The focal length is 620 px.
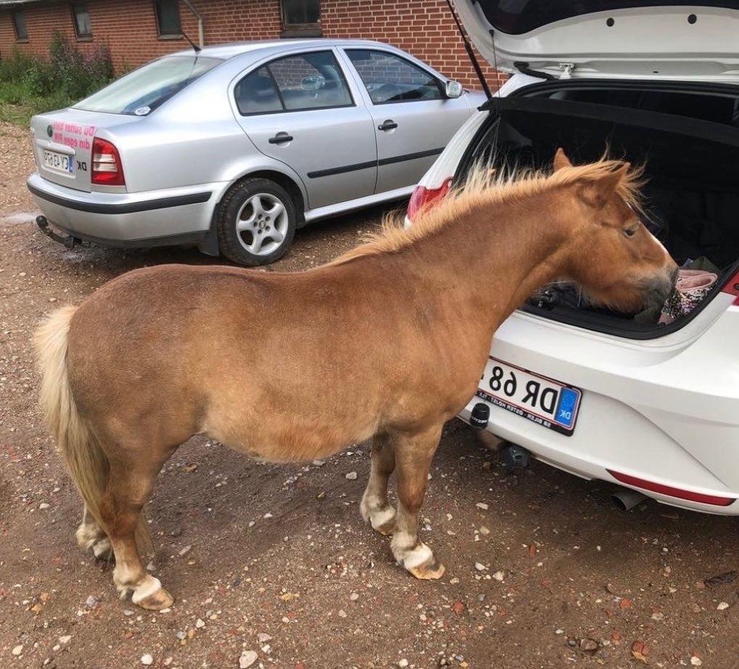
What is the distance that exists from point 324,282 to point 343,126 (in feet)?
13.2

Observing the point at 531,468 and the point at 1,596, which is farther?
the point at 531,468

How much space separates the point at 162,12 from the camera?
1437 cm

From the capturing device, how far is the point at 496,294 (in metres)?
2.29

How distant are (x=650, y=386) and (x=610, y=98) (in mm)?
2099

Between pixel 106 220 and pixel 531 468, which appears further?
pixel 106 220

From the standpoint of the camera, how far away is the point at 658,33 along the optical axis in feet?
8.66

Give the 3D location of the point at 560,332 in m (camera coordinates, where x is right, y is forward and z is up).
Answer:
(0.74, 2.41, 0.01)

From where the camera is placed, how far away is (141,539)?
8.11 ft

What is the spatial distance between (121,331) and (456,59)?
8192 mm

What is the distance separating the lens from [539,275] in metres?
2.33

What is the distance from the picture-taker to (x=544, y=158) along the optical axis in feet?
11.2

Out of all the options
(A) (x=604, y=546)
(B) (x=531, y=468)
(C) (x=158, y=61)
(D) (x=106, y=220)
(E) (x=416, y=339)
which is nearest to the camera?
(E) (x=416, y=339)

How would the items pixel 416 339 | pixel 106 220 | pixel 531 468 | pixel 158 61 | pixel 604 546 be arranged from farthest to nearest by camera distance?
pixel 158 61 → pixel 106 220 → pixel 531 468 → pixel 604 546 → pixel 416 339

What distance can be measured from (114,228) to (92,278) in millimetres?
932

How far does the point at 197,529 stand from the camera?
285cm

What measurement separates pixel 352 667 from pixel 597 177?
1903 mm

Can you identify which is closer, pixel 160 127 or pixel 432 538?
pixel 432 538

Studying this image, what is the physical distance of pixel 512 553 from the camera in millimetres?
2641

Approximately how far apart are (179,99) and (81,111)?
44.5 inches

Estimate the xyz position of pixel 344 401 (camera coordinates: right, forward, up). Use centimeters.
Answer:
(-9, 213, -23)

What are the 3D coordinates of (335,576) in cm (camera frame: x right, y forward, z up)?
(-14, 257, -100)

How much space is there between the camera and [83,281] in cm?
561
